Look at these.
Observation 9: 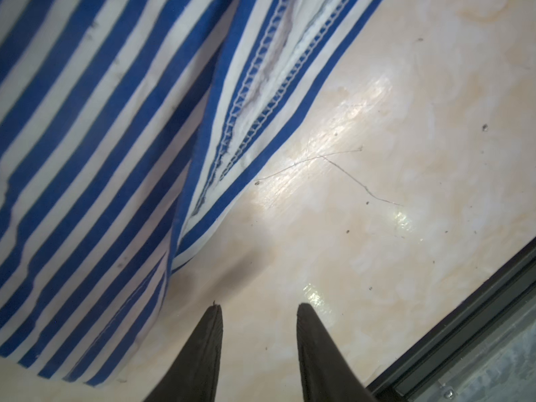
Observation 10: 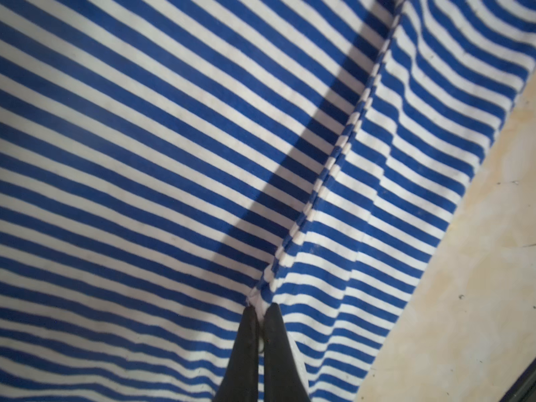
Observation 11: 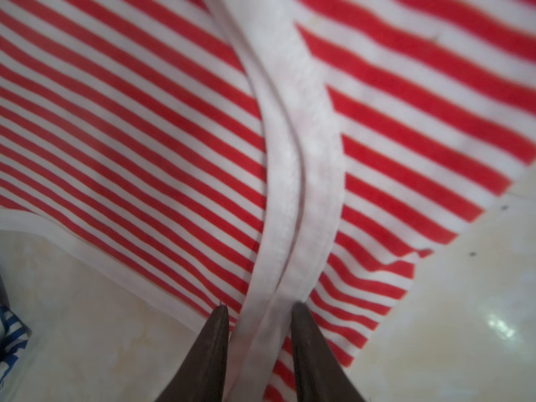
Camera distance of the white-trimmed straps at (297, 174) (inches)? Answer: 3.2
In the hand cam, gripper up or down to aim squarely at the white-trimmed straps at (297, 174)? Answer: up
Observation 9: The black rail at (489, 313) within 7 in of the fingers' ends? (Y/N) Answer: N
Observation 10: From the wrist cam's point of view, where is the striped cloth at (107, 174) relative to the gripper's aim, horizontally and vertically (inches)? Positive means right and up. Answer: -2.3, 2.1
